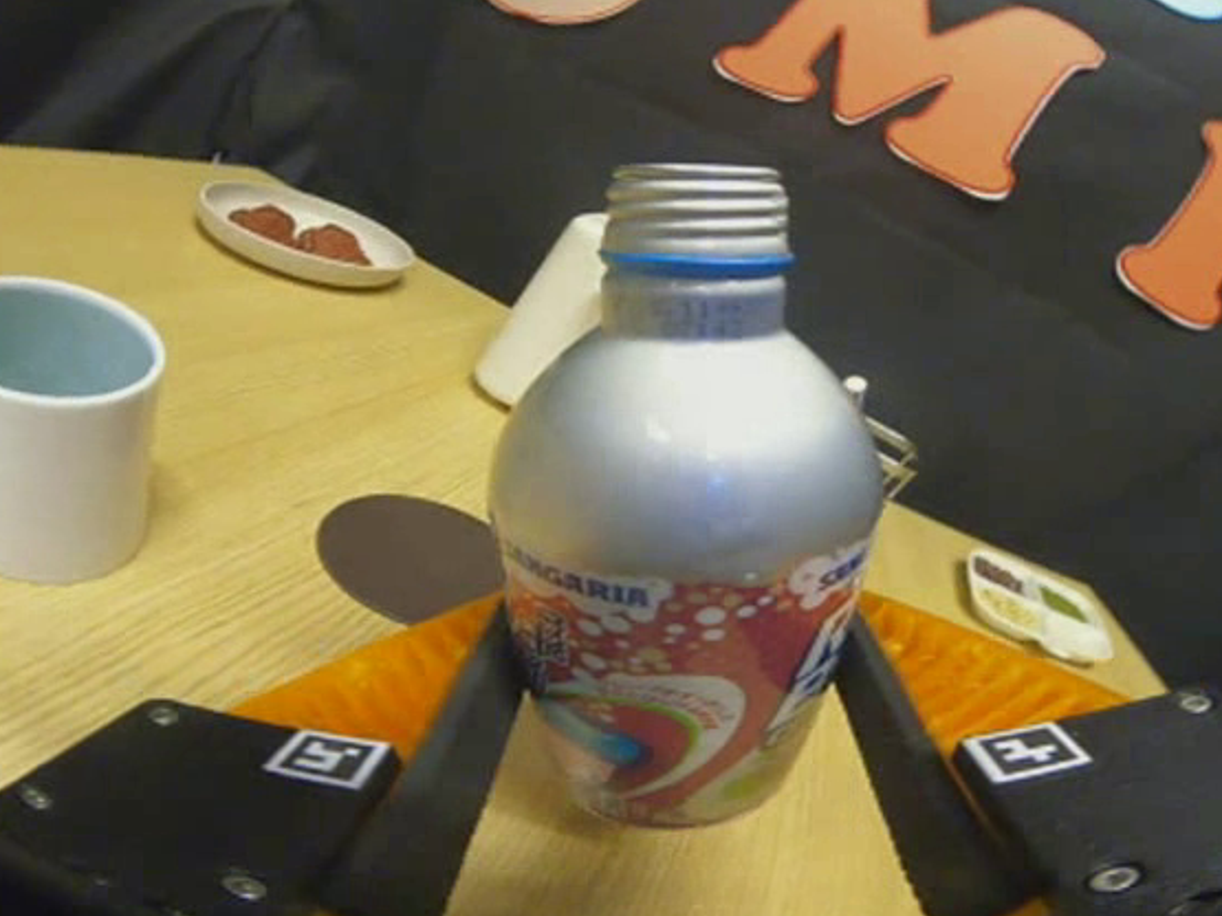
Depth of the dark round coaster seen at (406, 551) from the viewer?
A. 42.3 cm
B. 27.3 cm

B

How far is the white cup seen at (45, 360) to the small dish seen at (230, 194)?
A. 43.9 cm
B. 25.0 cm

A

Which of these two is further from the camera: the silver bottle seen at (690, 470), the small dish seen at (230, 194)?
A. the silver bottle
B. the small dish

B

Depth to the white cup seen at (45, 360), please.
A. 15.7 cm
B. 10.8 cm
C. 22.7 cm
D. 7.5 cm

A

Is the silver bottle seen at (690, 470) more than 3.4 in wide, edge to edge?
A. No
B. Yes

A

